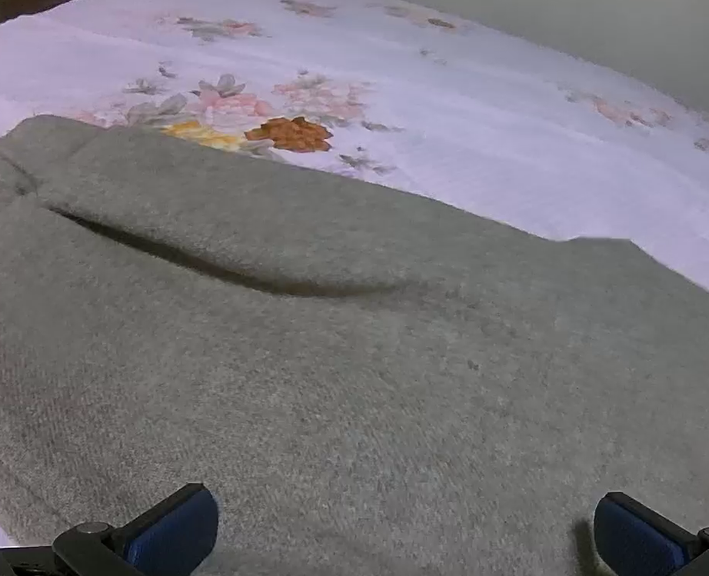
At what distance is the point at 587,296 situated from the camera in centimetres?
25.5

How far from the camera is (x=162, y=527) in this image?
10.4cm

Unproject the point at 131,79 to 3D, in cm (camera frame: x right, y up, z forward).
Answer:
(-18.4, 17.4, 42.5)

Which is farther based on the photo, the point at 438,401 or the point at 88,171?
the point at 88,171

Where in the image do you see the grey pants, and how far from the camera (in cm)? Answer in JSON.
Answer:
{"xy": [331, 365], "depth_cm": 19.1}

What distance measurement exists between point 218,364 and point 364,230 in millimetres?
102

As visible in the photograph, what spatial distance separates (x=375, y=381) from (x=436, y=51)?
0.65 meters

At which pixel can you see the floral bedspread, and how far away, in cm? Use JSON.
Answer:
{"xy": [485, 119], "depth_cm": 50.9}

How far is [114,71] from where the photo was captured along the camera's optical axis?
43.1 cm

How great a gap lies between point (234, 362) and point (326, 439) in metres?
0.04

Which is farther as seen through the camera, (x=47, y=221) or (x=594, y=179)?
(x=594, y=179)

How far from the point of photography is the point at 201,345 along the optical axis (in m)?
0.19

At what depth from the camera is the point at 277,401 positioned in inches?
6.88

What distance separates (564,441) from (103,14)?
65.8 cm

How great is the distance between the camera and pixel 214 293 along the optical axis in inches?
8.25

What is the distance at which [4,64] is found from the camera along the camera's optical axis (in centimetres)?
41.4

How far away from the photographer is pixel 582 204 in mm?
398

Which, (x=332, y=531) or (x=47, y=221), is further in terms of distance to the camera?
(x=47, y=221)

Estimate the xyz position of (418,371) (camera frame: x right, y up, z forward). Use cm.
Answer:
(2.2, -2.9, 19.6)
